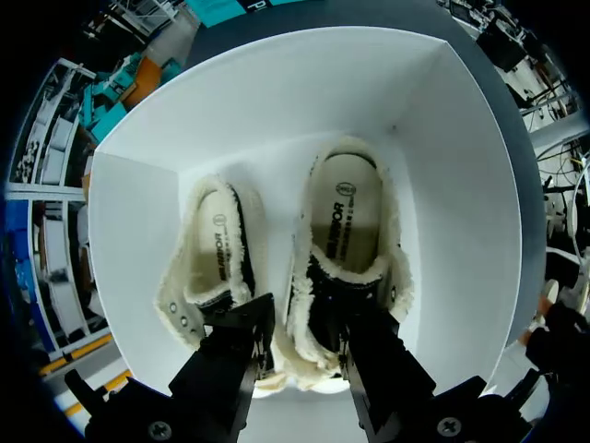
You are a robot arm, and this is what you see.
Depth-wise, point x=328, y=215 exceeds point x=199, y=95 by 0.075 m.
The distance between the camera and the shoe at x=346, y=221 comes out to 0.173 m.
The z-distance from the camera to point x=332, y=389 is 0.152 m.
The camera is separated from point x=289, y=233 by 0.206 m.
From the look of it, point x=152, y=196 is 0.177 m from the camera.
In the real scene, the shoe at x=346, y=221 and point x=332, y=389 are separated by 0.177 m, point to point.
